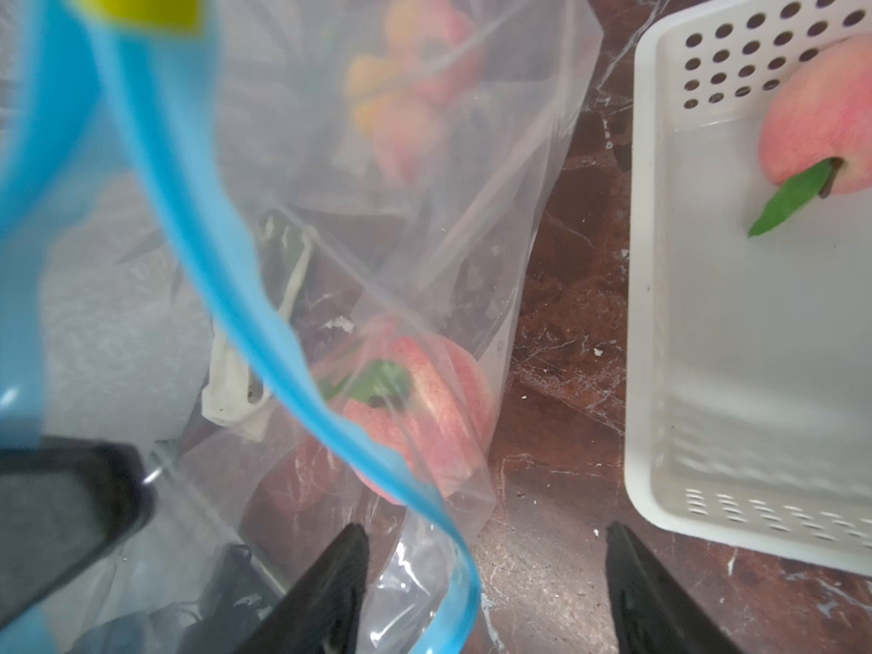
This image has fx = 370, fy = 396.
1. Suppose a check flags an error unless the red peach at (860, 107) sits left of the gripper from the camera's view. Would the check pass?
No
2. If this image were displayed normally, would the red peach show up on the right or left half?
Right
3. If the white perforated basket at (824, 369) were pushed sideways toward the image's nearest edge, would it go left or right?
Right
